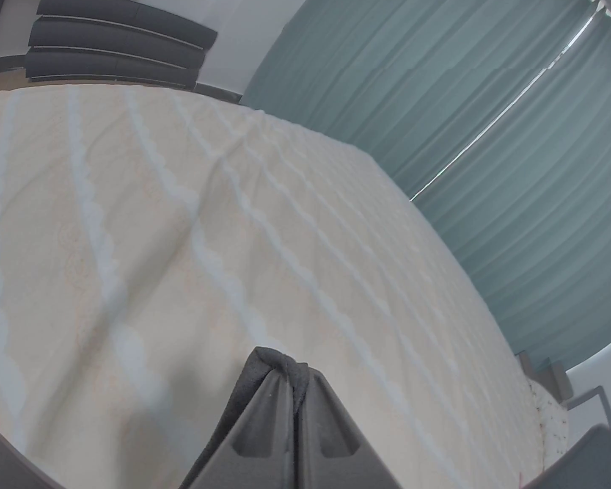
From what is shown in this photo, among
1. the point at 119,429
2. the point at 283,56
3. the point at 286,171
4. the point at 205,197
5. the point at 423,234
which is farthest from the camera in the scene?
the point at 283,56

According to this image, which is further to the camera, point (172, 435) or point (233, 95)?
point (233, 95)

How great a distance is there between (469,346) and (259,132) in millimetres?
610

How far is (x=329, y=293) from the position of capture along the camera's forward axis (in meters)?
0.21

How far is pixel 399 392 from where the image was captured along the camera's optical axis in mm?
184

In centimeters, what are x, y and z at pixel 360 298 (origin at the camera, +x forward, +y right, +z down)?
(24.0, 6.2, 6.0)

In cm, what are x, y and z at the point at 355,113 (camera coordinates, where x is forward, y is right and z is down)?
(132.6, 33.6, -86.7)

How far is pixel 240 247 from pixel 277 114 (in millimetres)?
1828

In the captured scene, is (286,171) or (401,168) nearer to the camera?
(286,171)

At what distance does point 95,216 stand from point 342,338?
21.7 centimetres

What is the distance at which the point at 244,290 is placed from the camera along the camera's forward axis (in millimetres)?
155

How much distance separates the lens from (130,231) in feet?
0.40

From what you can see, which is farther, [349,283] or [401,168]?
[401,168]

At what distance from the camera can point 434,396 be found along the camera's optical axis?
0.21 m

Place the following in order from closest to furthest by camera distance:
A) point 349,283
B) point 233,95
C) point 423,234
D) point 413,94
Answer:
point 349,283
point 423,234
point 413,94
point 233,95

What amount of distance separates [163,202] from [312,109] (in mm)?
1649

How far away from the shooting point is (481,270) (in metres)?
1.13

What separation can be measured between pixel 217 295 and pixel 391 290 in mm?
243

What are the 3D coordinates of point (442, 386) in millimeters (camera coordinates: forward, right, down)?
(236, 189, 188)

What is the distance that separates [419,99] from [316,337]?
147.8 cm

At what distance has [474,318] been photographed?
0.55 meters

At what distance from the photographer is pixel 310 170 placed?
1.296ft

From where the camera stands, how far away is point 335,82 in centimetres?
133.5
